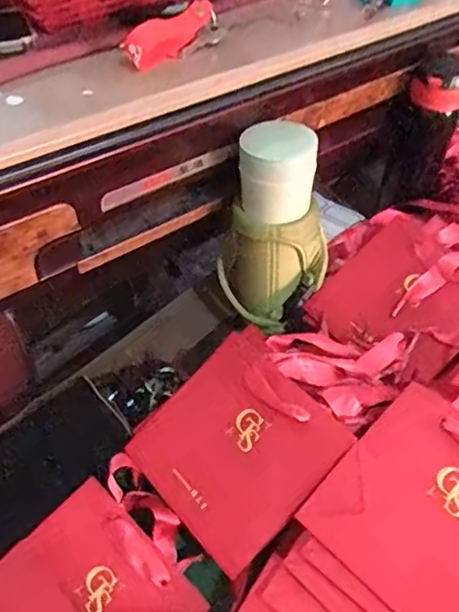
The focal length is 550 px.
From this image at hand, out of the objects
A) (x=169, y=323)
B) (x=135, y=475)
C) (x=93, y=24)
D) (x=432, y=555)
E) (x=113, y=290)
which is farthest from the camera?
(x=113, y=290)

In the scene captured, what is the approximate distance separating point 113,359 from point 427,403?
0.323m

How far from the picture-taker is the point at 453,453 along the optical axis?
1.305 feet

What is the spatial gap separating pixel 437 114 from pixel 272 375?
0.382 m

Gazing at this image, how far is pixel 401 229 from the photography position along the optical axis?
0.564m

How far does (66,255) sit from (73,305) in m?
0.543

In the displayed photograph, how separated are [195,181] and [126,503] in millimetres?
288

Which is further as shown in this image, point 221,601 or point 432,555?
point 221,601

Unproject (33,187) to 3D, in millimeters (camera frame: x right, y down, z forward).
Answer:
(-143, -86, 404)

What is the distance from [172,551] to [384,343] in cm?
25.5

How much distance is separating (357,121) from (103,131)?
31.6cm

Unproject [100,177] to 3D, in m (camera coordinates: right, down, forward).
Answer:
(-0.101, -0.102, 0.436)

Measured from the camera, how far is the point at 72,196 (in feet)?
1.411

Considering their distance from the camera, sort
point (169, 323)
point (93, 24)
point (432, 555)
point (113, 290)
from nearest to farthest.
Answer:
point (432, 555)
point (93, 24)
point (169, 323)
point (113, 290)

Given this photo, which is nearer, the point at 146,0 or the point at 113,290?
the point at 146,0

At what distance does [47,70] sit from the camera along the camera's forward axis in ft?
1.480

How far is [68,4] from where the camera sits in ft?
1.606

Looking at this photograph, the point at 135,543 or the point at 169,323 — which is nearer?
the point at 135,543

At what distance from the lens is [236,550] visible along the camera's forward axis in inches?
16.14

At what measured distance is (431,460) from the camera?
15.60 inches

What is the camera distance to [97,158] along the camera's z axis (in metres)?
0.426

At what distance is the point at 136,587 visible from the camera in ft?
1.355

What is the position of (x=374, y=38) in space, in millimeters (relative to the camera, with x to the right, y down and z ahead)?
(143, -264, 553)
